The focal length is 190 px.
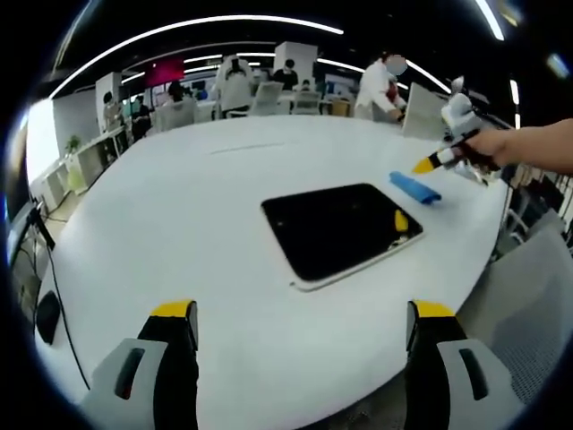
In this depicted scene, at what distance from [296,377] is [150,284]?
7.49 inches

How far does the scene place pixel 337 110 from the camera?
13.572ft

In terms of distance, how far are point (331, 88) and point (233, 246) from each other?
20.772 ft

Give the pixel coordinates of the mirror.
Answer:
(340, 230)

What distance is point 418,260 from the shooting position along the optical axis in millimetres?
227

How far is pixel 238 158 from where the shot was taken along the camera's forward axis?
0.457 meters

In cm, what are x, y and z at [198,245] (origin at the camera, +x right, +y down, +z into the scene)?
(-12.9, 3.6, 22.5)

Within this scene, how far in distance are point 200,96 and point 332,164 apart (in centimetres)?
599.0

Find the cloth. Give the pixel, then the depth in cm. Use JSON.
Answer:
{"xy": [413, 187], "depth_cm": 35.6}

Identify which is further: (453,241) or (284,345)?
(453,241)

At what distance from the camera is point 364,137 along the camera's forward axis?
2.465 feet

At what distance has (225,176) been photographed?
1.227ft

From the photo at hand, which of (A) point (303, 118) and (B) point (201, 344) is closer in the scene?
(B) point (201, 344)

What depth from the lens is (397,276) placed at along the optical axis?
0.680ft

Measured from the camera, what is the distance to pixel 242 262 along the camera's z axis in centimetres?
21.4

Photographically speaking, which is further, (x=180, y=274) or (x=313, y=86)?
(x=313, y=86)

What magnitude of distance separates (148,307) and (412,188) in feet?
1.632

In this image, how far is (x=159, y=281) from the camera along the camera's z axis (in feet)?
0.570

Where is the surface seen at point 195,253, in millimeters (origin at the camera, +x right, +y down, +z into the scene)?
(-128, 44, 216)
